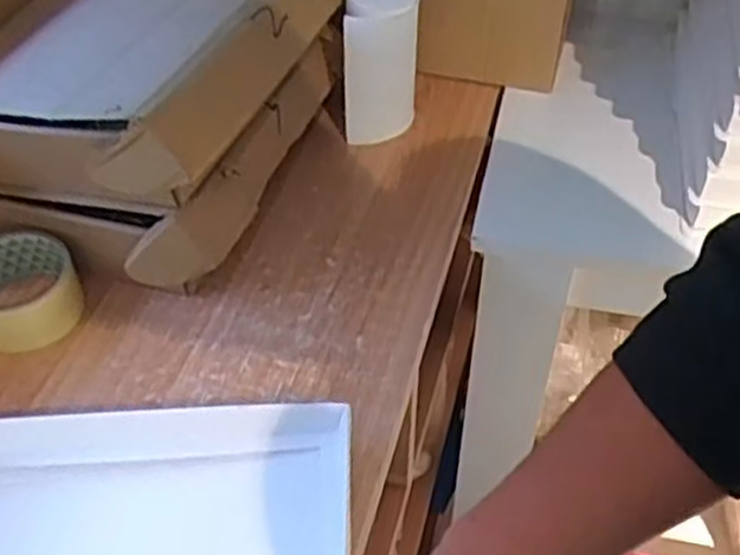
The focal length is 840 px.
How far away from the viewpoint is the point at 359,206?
74.5cm

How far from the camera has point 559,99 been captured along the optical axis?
86.1cm

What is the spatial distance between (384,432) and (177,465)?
13.9 cm

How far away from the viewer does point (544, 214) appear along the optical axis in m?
0.73

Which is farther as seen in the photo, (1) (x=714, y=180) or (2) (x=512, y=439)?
(2) (x=512, y=439)

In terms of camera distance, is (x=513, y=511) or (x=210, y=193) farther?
(x=210, y=193)

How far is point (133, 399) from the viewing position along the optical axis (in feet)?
1.96

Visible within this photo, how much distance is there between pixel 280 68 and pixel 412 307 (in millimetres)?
211

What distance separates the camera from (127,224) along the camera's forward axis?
62.8cm

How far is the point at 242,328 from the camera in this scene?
0.64 metres

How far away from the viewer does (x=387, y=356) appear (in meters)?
0.62

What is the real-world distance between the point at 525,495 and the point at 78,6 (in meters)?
0.58

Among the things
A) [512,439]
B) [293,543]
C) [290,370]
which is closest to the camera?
[293,543]

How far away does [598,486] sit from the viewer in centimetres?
35.3

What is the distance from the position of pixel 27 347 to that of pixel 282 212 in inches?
8.85

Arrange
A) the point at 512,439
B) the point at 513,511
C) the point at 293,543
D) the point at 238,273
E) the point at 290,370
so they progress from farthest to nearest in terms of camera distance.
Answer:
the point at 512,439, the point at 238,273, the point at 290,370, the point at 293,543, the point at 513,511

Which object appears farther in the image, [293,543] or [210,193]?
[210,193]

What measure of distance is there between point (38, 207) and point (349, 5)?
0.30 m

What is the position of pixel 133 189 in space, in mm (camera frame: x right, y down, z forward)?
(-158, -58, 577)

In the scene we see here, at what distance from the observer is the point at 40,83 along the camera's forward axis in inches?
25.60

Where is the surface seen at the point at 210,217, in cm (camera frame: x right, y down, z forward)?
(-11.6, -4.4, 62.4)

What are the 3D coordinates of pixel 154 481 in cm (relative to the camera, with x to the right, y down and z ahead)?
(-13.6, 12.9, 53.8)

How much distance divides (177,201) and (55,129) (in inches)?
3.54
